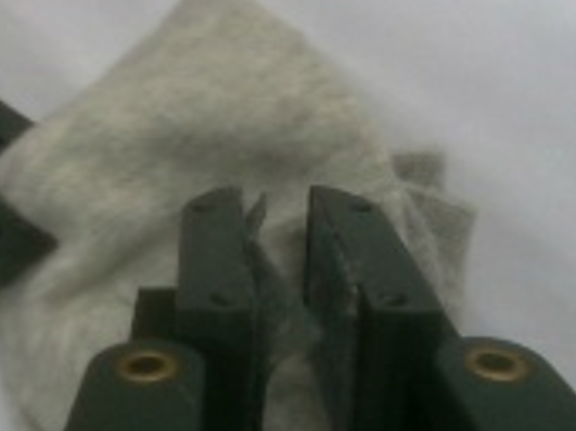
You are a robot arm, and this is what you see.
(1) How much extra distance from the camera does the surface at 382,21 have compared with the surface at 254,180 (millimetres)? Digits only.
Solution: 72
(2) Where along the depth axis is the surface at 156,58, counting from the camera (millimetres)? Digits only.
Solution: 107
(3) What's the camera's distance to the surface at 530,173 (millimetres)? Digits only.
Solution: 155
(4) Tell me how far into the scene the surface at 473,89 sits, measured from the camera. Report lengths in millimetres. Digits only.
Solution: 164
